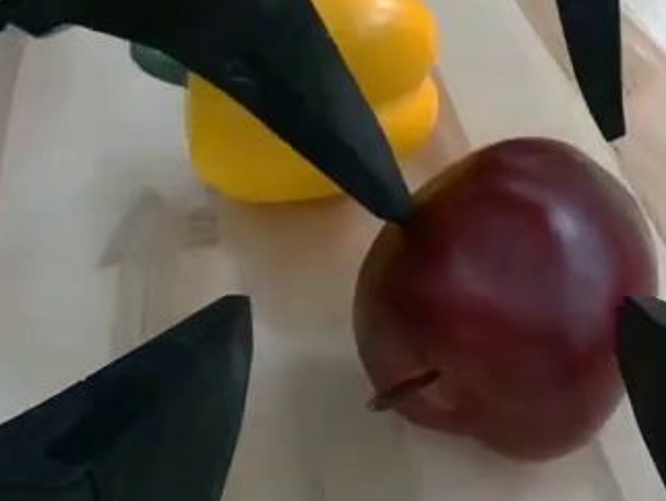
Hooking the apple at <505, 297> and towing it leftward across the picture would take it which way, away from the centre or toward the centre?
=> toward the centre
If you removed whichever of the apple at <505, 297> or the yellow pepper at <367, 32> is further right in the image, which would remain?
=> the yellow pepper
